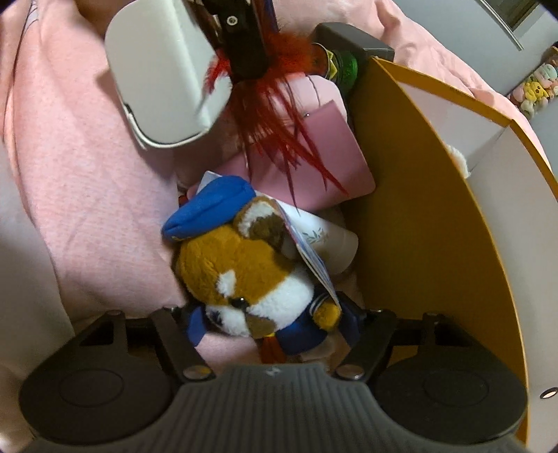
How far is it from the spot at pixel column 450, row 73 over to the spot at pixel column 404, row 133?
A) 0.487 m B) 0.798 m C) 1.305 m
A) 0.487 m

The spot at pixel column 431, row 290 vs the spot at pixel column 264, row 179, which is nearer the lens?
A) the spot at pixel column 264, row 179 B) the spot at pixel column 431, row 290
B) the spot at pixel column 431, row 290

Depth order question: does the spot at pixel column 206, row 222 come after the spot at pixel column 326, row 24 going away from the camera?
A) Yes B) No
B) No

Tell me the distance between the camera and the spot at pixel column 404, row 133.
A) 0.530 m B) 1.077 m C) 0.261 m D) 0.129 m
D) 0.129 m

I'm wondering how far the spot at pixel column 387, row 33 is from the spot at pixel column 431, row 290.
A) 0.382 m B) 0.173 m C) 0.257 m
C) 0.257 m

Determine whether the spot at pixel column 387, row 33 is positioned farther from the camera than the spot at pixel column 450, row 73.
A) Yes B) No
B) No

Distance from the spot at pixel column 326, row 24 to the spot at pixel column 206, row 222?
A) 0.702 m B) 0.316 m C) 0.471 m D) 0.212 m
D) 0.212 m

